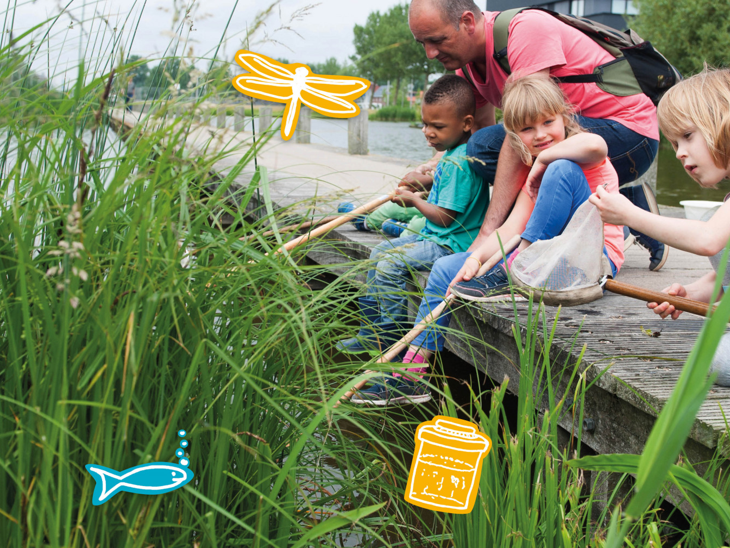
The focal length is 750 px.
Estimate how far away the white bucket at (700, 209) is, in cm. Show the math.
Edge pixels: (679, 203), (723, 203)
Actual size ≈ 19.0 cm
Size in the image = 723 − 679 = 44 px
Depth = focal length × actual size ÷ size in the image = 750 × 19.0 ÷ 44 = 323.9 cm
